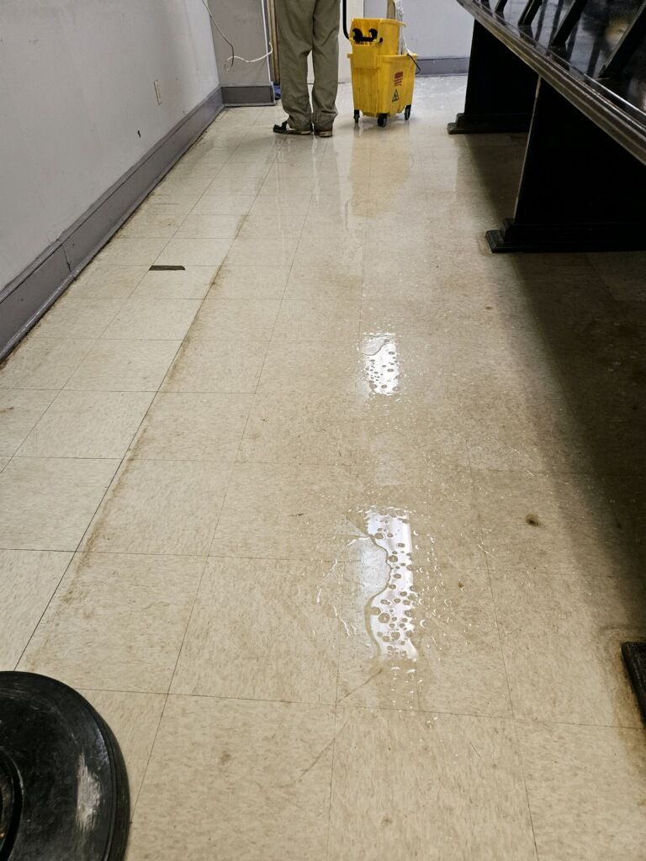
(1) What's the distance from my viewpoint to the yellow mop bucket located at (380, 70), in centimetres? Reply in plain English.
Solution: The scene depth at the yellow mop bucket located at (380, 70) is 429 cm.
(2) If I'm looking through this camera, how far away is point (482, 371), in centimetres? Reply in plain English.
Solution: The distance between the lens and point (482, 371) is 231 cm.
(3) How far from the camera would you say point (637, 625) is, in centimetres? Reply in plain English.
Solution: From the viewpoint of this photo, point (637, 625) is 165 cm away.
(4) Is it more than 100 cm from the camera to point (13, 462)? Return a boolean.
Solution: true
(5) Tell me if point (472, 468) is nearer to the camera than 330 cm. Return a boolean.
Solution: true
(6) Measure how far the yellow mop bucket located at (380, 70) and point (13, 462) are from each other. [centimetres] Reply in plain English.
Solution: In the real scene, the yellow mop bucket located at (380, 70) and point (13, 462) are separated by 349 cm, point to point.
